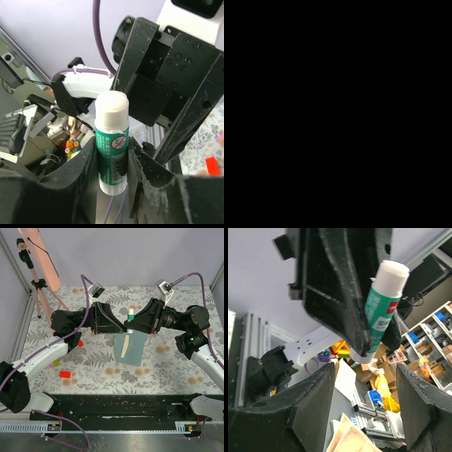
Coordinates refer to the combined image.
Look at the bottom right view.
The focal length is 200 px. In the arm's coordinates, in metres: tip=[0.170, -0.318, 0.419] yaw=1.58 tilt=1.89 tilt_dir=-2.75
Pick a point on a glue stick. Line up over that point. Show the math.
Glue stick: at (380, 305)
Where the gripper would land: (364, 367)
Gap right in the picture ≈ -0.029 m (as if seen from straight overhead; perspective puts the point's pixel right of the landing spot)
Gap up in the picture ≈ -0.007 m (as if seen from straight overhead; perspective puts the point's pixel above the landing spot)
Picture right, in the arm's axes = (cos(yaw), sin(yaw)) = (cos(1.58), sin(1.58)) = (-0.009, 1.000)
Picture up, in the arm's axes = (-sin(yaw), cos(yaw)) = (-1.000, -0.009)
Move = gap right × picture right + gap up × picture up = -0.029 × (-0.009, 1.000) + (-0.007) × (-1.000, -0.009) = (0.007, -0.029) m
New position = tip + move = (0.170, -0.318) + (0.007, -0.029) = (0.177, -0.347) m
Length of the move = √(0.007² + (-0.029)²) = 0.030 m
Lined up to begin with (within 0.02 m)? 0.030 ≥ 0.02, so no
